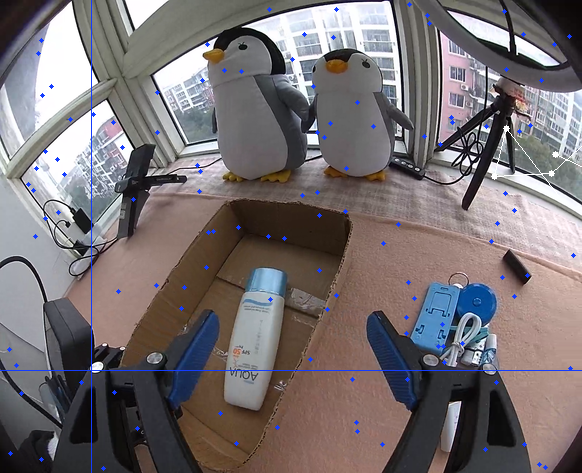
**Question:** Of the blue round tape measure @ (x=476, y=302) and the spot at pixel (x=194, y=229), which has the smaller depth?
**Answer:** the blue round tape measure @ (x=476, y=302)

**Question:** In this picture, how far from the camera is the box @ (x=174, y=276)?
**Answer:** around 23 centimeters

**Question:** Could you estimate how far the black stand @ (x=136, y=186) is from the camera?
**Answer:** around 38 centimeters

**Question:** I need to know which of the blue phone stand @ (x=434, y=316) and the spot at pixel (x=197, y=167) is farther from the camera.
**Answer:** the spot at pixel (x=197, y=167)

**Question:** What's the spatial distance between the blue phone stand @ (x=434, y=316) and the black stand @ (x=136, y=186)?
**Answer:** around 56 centimeters

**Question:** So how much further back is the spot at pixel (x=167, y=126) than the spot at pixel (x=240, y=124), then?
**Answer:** around 21 centimeters

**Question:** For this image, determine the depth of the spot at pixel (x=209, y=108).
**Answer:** around 48 centimeters

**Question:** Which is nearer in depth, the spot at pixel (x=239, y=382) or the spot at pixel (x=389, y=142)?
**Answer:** the spot at pixel (x=239, y=382)

